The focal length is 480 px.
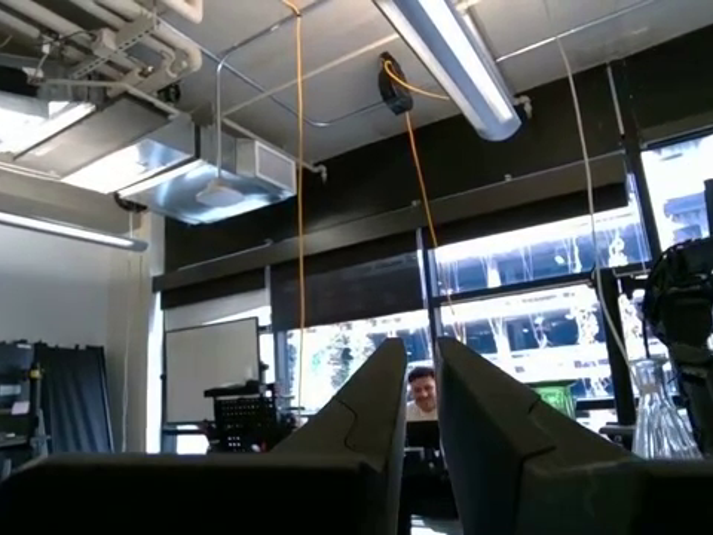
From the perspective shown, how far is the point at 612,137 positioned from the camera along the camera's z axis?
2.869 m

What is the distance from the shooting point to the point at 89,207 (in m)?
3.957

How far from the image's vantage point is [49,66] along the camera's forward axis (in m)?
2.297

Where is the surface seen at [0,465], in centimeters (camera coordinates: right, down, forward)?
(-194.2, 108.5, 265.6)

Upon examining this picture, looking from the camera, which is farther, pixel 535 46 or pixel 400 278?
pixel 400 278

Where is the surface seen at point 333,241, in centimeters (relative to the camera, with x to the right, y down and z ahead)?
(-17.1, -19.6, 367.7)

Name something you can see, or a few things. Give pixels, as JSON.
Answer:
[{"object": "person", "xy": [422, 390]}]

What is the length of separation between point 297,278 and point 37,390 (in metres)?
1.844

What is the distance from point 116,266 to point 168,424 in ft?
4.755

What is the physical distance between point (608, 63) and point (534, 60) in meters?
0.496

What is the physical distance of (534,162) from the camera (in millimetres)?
3074

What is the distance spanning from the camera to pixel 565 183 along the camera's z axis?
2.964 m

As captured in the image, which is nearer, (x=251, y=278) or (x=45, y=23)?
(x=45, y=23)

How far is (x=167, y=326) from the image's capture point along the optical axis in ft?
14.017

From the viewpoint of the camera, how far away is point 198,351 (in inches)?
150.74

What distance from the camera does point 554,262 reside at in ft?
10.119

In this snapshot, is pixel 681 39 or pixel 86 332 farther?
pixel 86 332

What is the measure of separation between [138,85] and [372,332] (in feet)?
7.009
